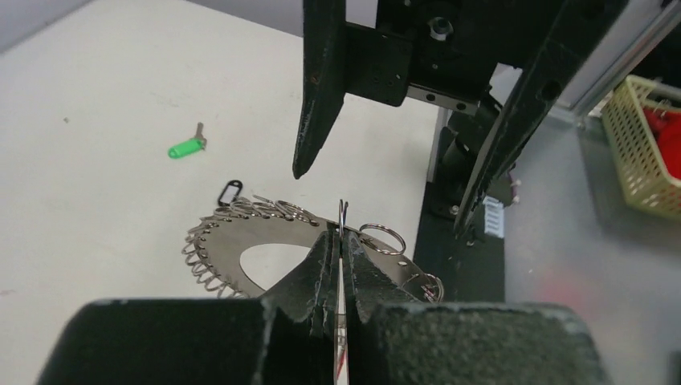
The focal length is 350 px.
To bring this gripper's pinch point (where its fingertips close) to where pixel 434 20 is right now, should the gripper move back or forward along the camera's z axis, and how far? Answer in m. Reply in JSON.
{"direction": "forward", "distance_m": 0.027}

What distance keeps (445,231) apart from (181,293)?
341 mm

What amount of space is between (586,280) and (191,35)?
0.778 metres

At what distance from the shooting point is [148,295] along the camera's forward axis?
14.21 inches

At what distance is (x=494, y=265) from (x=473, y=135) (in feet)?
0.587

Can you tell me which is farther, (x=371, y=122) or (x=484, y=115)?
(x=371, y=122)

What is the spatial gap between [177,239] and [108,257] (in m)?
0.071

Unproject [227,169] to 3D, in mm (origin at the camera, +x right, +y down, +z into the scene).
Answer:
(-159, -37, 472)

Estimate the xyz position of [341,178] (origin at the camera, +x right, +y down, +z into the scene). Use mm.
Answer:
(-5, -26, 499)

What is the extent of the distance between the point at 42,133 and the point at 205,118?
0.205 metres

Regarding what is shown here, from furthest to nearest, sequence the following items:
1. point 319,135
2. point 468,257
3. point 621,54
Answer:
1. point 621,54
2. point 468,257
3. point 319,135

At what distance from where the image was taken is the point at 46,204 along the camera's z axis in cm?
39.6

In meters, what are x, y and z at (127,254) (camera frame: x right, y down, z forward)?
(-0.239, 0.064, 0.379)

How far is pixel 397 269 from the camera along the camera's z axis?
0.500ft

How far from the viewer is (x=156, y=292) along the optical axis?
36.1 centimetres

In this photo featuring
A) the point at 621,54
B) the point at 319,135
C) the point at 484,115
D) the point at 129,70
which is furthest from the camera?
the point at 621,54

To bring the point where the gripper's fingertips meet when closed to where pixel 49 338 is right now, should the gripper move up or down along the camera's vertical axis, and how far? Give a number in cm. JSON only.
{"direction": "down", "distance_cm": 11.4}

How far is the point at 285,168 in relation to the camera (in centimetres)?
49.3

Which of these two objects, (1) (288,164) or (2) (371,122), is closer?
(1) (288,164)

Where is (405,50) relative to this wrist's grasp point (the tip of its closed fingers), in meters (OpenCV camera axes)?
(0.035, -0.098, 0.040)

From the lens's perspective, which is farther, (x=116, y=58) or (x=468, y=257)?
(x=116, y=58)

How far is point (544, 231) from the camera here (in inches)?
20.85

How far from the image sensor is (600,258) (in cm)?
51.7

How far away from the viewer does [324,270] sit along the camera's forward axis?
9.8cm

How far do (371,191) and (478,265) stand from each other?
17.6cm

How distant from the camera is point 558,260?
502 millimetres

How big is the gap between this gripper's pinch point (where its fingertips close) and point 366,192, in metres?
0.346
